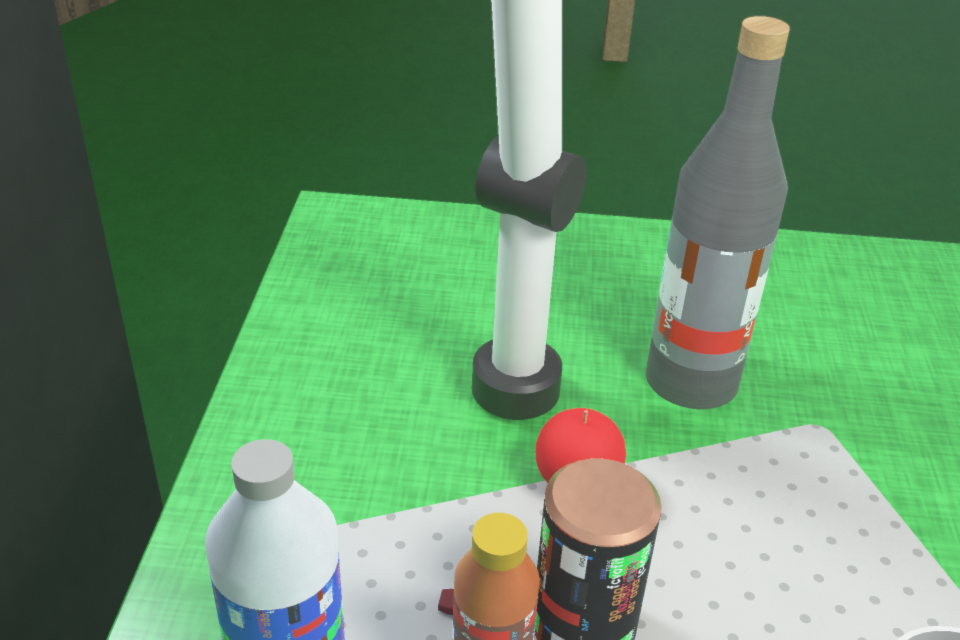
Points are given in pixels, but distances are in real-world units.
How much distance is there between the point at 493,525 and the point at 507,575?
28 mm

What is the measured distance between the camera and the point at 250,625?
562mm

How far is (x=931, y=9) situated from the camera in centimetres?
369.2

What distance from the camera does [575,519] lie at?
59.1 cm

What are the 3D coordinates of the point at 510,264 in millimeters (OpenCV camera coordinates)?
(22, -39, 757)

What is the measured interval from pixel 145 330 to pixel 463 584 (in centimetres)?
172.3

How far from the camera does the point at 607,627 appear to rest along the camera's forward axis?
24.76 inches

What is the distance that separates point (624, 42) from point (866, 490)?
8.611 feet

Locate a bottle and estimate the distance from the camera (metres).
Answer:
(496,583), 0.581 metres

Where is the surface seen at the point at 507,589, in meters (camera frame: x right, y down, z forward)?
(0.015, 0.146, 0.582)

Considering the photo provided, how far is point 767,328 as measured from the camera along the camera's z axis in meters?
0.93

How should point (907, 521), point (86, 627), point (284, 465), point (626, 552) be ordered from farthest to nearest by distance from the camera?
point (86, 627) > point (907, 521) > point (626, 552) > point (284, 465)

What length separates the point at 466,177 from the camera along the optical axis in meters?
2.69

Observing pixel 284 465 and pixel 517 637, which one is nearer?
pixel 284 465

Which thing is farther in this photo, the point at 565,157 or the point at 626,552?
the point at 565,157

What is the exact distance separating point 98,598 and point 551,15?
0.91 metres

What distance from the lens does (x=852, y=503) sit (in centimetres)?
77.3

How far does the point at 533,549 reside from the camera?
0.73 meters
